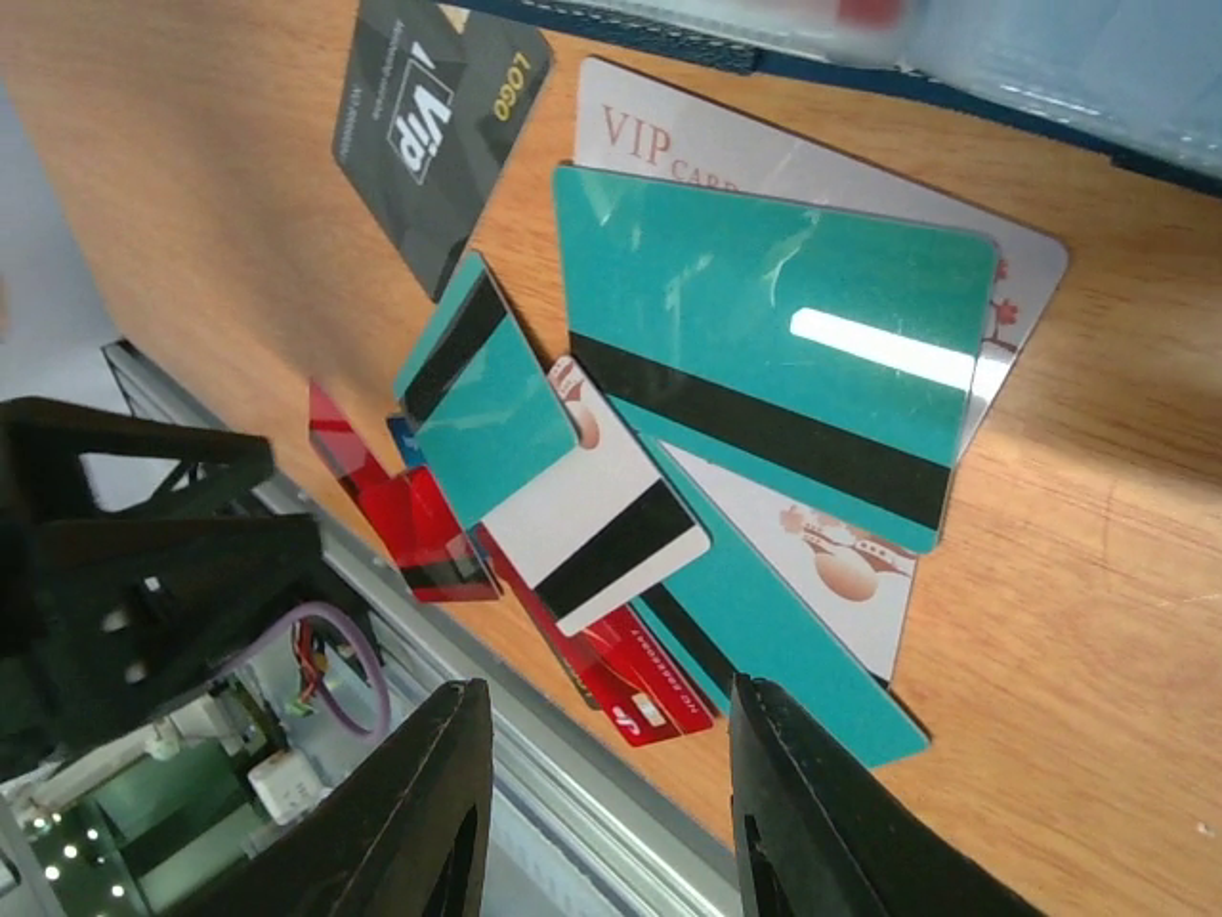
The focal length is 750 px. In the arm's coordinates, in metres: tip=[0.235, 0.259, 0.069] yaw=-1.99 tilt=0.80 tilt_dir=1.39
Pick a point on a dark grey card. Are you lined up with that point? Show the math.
Dark grey card: pixel (443, 85)
Spot straight below the gripper: (860, 505)
Offset right in the picture ≈ -0.109 m
Offset up in the picture ≈ 0.055 m
Picture right, in the arm's axes = (cos(yaw), sin(yaw)) = (cos(-1.99), sin(-1.99)) = (-0.407, -0.913)
Picture up, in the arm's axes = (-sin(yaw), cos(yaw)) = (0.913, -0.407)
Move = offset right × picture right + offset up × picture up = -0.109 × (-0.407, -0.913) + 0.055 × (0.913, -0.407) = (0.095, 0.077) m
New position = tip + move = (0.235, 0.259) + (0.095, 0.077) = (0.330, 0.336) m
Distance to move = √(0.095² + 0.077²) = 0.122 m
Lined up (within 0.02 m)? 0.122 ≥ 0.02, so no
